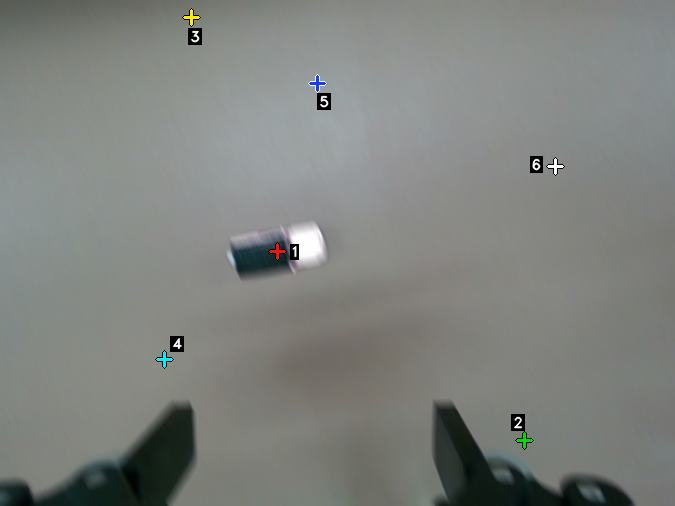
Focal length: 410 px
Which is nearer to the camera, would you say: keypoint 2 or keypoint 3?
Keypoint 3.
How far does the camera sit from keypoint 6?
Approximately 584 mm.
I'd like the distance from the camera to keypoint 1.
Approximately 556 mm.
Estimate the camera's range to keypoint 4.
Approximately 615 mm.
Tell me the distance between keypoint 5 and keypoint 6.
Approximately 357 mm.
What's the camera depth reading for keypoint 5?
Approximately 561 mm.
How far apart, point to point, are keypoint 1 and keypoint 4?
Approximately 251 mm.
